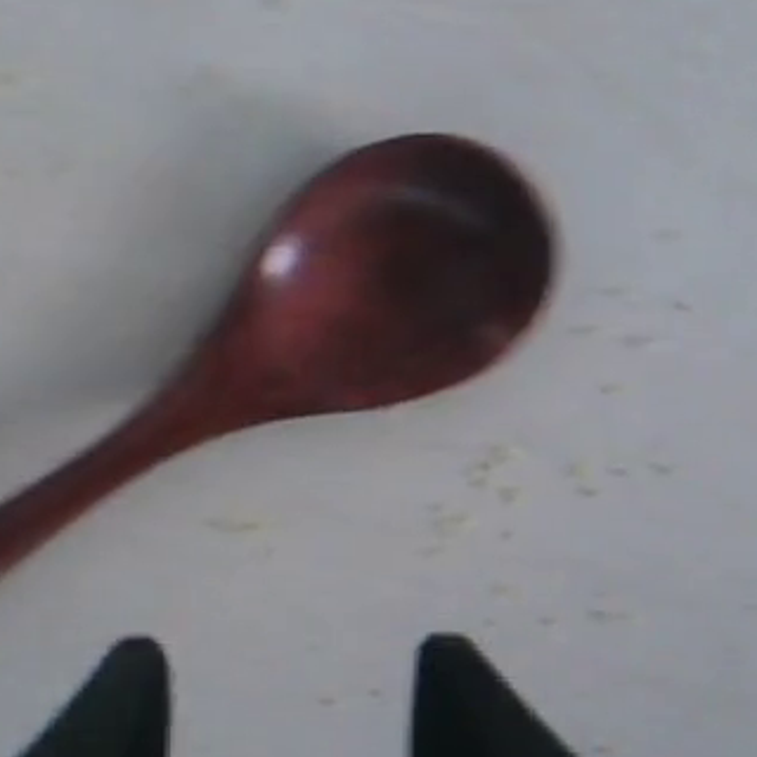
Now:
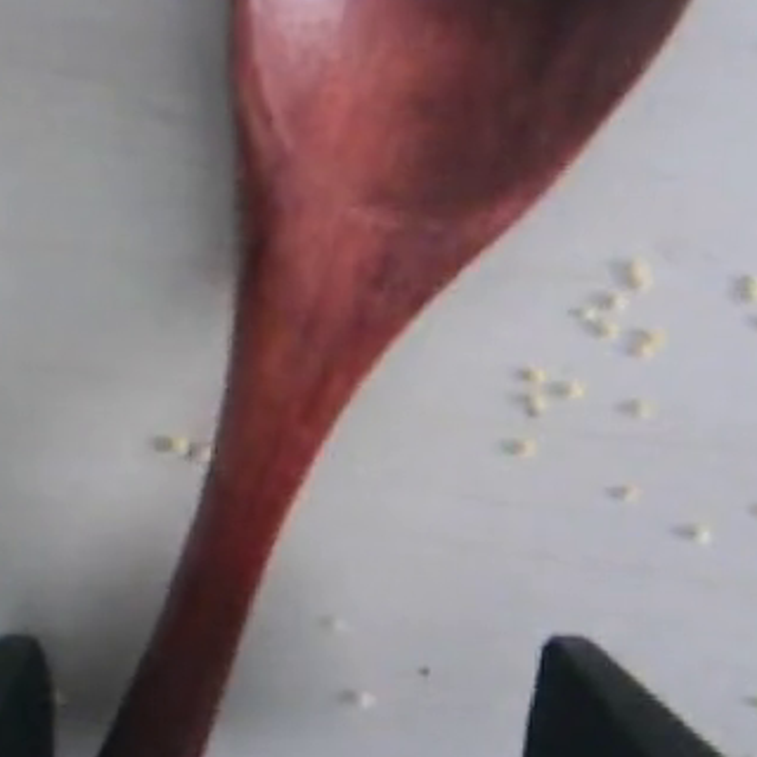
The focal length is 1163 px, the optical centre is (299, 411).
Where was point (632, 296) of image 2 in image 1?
[501, 467]
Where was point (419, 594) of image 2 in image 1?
[366, 648]
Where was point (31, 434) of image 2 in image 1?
[142, 515]
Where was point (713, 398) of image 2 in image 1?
[561, 544]
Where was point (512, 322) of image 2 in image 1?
[434, 481]
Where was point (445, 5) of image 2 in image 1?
[392, 299]
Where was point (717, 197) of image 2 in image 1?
[564, 420]
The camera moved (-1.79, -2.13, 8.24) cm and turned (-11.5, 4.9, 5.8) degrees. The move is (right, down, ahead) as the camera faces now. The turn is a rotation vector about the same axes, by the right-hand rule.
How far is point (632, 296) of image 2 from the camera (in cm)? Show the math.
Same point in image 1: (501, 467)
Lens distortion: small
Without the rotation = (501, 467) rotated by (11.5, -4.9, -5.8) degrees = (394, 217)
Shift in x = 394 - 632 = -238 px
Pixels from centre = 394 - 299 = 95 px
Depth = (focal length * move right - pixels from centre * move ahead) / shift = (1163 * (-1.79) - 95 * 8.24) / (-238) = (-2081.77 - 782.8) / (-238) = -2864.57 / (-238) = 12.0 cm
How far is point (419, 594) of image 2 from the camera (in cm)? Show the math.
Same point in image 1: (366, 648)
Lens distortion: small
Without the rotation = (366, 648) rotated by (11.5, -4.9, -5.8) degrees = (277, 409)
Shift in y = 409 - 594 = -185 px
Pixels from centre = 409 - 411 = -2 px
Depth = (focal length * move down - pixels from centre * move ahead) / shift = (1163 * (-2.13) - (-2) * 8.24) / (-185) = (-2477.19 - (-16.48)) / (-185) = -2460.71 / (-185) = 13.3 cm
